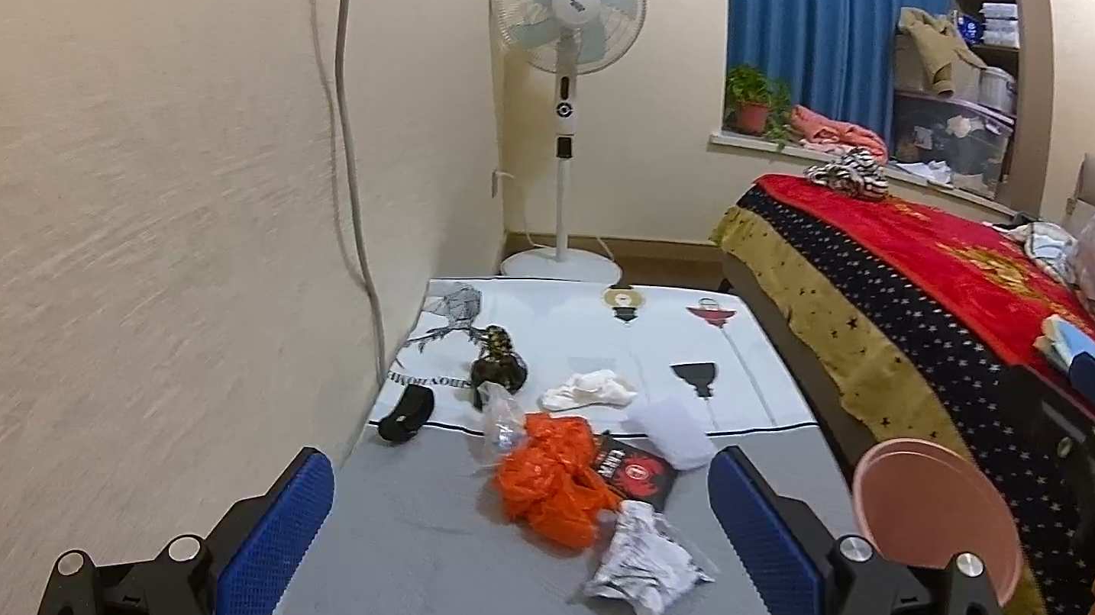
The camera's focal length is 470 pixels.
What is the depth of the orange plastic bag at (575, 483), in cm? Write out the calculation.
Real size ≈ 9.3 cm
Edge pixels: (512, 451), (618, 505)
Size in the image = √((618 - 512)² + (505 - 451)²) = 119 px
Depth = focal length × real size / size in the image = 470 × 9.3 / 119 = 36.7 cm
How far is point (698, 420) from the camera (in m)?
0.456
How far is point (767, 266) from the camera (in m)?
1.017
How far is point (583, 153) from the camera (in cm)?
158.8
